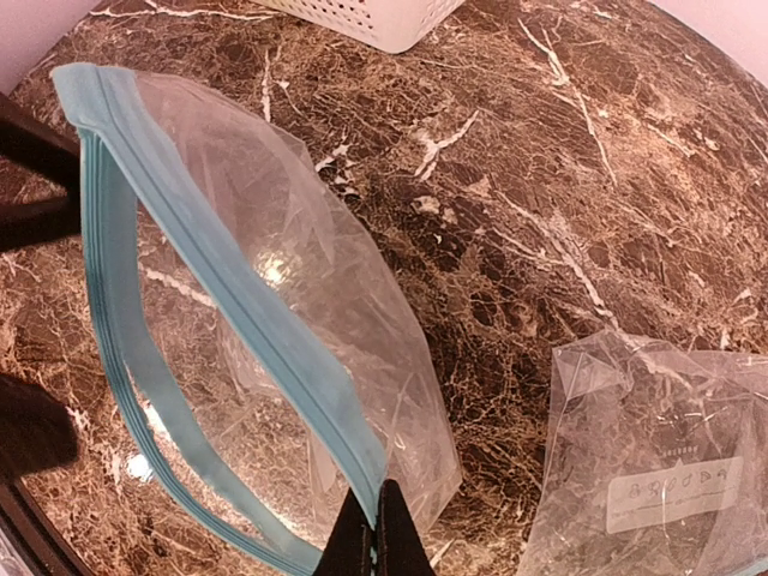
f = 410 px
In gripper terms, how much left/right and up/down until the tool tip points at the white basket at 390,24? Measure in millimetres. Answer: right 10 mm, up 143 mm
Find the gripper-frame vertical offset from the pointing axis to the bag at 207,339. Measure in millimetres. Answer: down 36 mm
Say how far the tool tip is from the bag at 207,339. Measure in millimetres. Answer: about 165 mm
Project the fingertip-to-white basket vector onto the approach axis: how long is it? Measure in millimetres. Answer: about 219 mm
